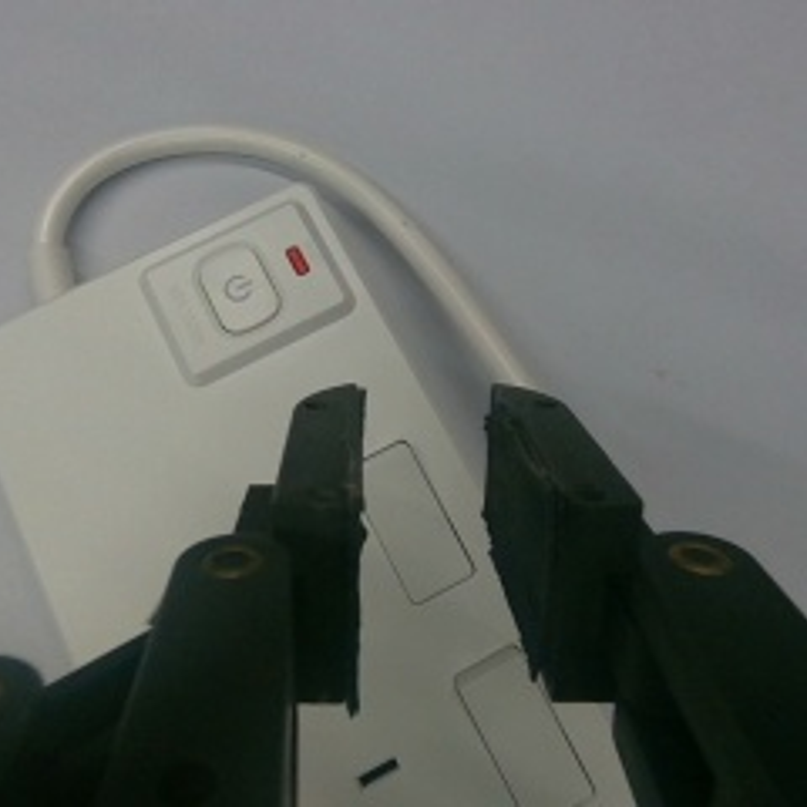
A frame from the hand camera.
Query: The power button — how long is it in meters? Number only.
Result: 0.018
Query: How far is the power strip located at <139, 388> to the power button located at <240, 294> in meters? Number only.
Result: 0.028
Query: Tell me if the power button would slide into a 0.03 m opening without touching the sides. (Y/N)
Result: Y
